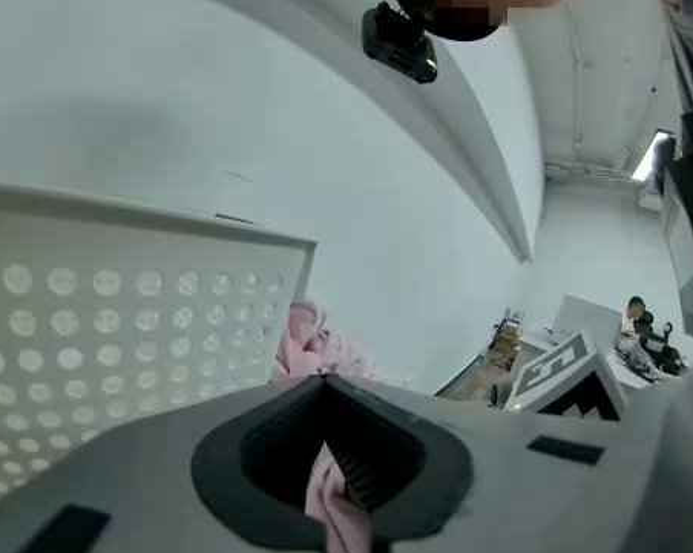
Q1. how far point (446, 267) from point (471, 241)
(in millimeters) Roughly is fine. Tell me briefly.
A1. That's roughly 330 mm.

Q2. how far point (178, 72) from point (351, 310)
(in millimeters) Roughly is fine. Tell me briefly.
A2. That's roughly 620 mm.

Q3. how far point (465, 235) from point (430, 336)
(in millimeters) Roughly is fine. Tell me briefly.
A3. That's roughly 531 mm.

